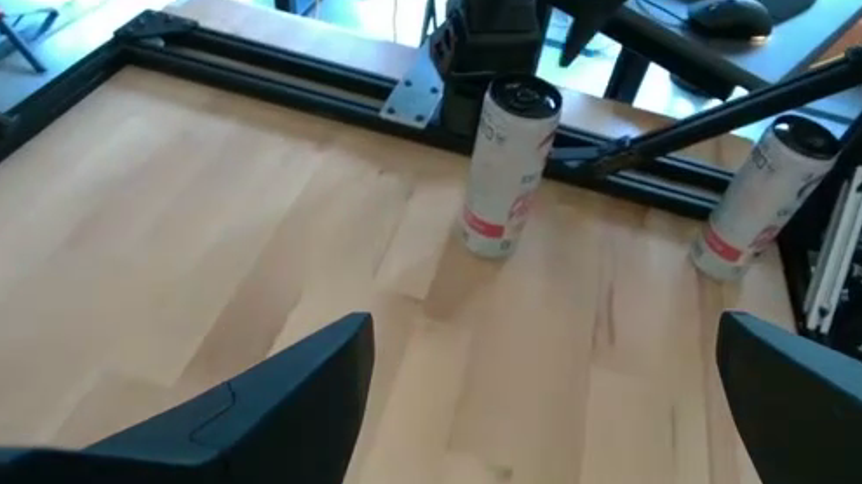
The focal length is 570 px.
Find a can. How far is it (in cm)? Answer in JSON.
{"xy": [519, 117], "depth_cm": 39.3}
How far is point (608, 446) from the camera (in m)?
0.405
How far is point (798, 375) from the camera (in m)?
0.080
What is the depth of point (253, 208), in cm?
49.2
